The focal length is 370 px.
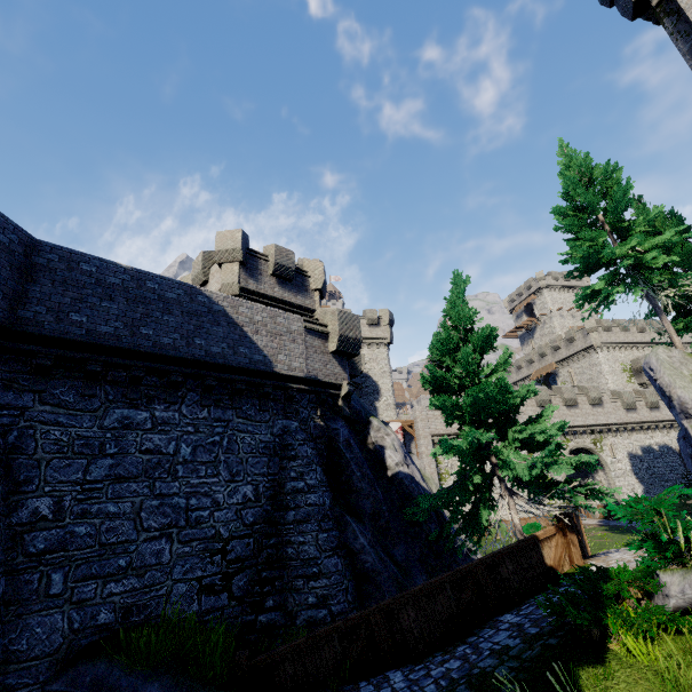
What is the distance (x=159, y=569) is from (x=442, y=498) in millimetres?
7906

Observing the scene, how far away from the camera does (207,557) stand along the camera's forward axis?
9.90 meters

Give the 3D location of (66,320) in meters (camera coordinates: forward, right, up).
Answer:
(9.19, -6.95, 0.63)

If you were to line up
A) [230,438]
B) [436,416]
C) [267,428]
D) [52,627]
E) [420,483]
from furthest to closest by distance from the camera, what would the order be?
[436,416] > [420,483] > [267,428] > [230,438] > [52,627]

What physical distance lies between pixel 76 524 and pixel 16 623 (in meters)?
1.86

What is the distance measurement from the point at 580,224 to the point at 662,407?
3120cm

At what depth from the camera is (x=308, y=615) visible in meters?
9.88

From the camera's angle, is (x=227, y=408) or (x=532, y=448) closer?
(x=227, y=408)

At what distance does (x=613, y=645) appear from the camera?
5.18 m

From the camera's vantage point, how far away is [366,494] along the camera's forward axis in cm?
1280

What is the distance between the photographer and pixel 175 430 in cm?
1047

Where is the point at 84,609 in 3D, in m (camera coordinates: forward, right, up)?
(7.97, -5.71, -5.74)

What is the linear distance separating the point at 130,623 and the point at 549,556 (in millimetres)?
10709

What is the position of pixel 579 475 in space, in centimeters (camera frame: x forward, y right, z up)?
(3629, 2336, -1293)

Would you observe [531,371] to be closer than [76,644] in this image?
No

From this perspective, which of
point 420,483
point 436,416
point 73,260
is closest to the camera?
point 73,260

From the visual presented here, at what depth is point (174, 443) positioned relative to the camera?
33.9 ft

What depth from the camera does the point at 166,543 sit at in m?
9.38

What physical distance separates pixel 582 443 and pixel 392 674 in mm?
34931

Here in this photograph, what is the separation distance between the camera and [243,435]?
11.8 metres

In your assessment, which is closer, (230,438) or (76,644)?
(76,644)

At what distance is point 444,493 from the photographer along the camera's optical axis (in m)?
11.3

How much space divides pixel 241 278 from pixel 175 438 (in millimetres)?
10124
